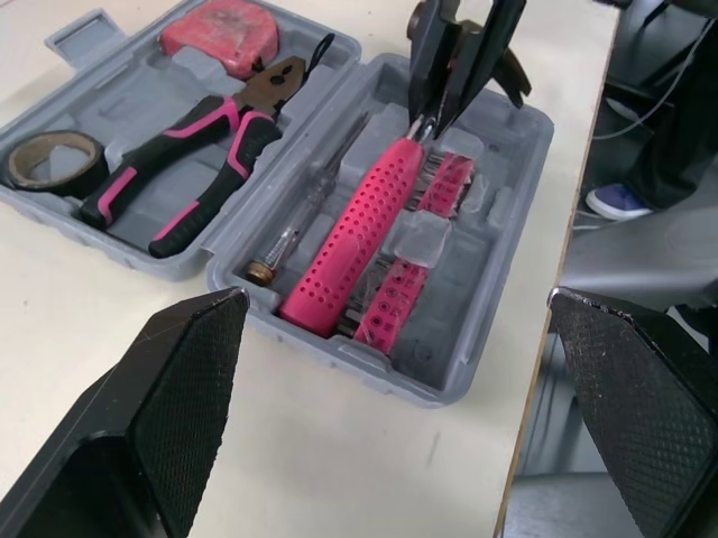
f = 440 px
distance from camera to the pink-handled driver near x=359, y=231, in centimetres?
20.9 cm.
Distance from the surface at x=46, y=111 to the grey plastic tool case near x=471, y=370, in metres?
0.245 m.
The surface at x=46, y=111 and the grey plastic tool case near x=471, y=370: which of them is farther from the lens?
The surface at x=46, y=111.
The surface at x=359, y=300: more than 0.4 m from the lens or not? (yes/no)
No.
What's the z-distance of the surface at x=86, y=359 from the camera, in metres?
0.178 m.
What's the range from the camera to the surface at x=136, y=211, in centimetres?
21.2 cm.
